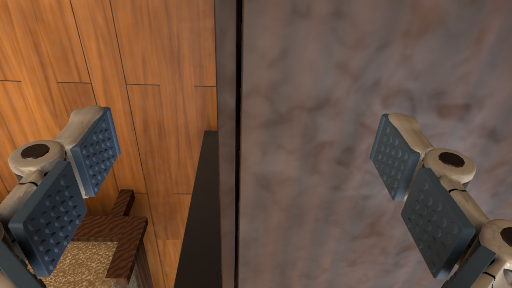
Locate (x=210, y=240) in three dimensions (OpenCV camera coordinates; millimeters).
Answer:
(-128, 271, 950)

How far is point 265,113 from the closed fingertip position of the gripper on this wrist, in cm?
15.6

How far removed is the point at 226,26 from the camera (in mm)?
301

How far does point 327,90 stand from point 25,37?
1299 millimetres

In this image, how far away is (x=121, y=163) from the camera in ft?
4.962

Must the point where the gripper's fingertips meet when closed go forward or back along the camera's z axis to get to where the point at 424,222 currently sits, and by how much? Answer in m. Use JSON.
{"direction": "back", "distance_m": 0.036}

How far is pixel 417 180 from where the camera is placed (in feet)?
0.355

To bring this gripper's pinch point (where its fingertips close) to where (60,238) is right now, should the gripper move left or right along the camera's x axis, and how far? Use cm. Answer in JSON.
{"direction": "left", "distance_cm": 5.4}

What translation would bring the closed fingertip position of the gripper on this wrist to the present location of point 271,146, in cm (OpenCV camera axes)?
(1.8, 0.7, 17.4)

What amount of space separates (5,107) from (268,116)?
4.778 ft

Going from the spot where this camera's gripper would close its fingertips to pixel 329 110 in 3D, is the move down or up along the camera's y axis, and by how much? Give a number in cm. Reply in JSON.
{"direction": "up", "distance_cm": 2.4}

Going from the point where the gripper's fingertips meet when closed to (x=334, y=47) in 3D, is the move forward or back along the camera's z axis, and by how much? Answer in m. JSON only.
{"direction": "forward", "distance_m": 0.122}

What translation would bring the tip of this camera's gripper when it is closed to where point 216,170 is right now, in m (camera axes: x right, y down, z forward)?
(-0.137, 0.099, 1.066)

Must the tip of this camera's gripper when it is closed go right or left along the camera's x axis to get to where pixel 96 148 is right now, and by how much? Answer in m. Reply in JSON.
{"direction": "left", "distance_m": 0.053}

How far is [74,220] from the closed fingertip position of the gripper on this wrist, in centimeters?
7.0

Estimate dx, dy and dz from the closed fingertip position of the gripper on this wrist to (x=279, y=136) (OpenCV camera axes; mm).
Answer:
(25, -2, 168)

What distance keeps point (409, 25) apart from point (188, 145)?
1281 millimetres

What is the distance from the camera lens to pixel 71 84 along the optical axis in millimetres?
1293

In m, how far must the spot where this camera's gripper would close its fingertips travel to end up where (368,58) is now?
0.170

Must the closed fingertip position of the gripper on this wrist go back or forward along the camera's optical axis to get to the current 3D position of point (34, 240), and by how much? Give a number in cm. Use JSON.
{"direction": "back", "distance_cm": 5.3}
